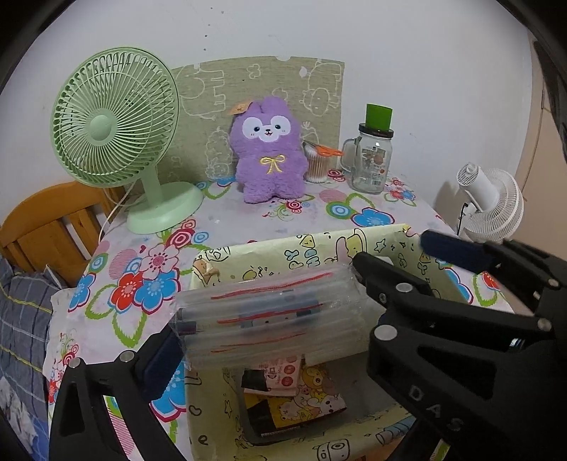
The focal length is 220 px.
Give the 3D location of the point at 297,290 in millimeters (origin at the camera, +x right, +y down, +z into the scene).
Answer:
(6, 21, 107)

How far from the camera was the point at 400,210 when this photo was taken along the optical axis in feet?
1.262

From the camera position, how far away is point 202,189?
1.476 feet

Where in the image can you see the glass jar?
(372, 160)

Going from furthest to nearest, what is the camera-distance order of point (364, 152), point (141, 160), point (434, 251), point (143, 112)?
point (364, 152) > point (141, 160) > point (143, 112) > point (434, 251)

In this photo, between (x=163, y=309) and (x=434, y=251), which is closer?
(x=434, y=251)

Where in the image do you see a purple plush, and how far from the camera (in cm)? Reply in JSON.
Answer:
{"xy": [269, 149], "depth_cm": 35.7}

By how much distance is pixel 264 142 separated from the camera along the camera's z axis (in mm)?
355

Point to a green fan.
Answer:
[117,121]

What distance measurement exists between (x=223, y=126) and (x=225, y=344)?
46.1 cm

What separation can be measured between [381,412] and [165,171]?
1.917 ft

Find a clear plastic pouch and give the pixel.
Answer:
(269, 312)

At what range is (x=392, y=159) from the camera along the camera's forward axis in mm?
538

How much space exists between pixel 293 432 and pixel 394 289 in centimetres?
15.1

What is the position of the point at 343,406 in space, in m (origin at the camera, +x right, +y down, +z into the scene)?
(0.044, 0.121, 0.129)

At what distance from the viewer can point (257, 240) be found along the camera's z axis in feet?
1.055

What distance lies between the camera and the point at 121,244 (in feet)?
1.043

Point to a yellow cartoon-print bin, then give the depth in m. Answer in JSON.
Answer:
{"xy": [319, 248], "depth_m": 0.177}

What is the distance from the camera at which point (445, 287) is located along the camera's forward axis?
0.139 meters

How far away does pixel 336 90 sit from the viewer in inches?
15.55

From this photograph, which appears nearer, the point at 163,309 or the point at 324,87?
the point at 163,309

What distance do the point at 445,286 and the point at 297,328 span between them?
0.424ft
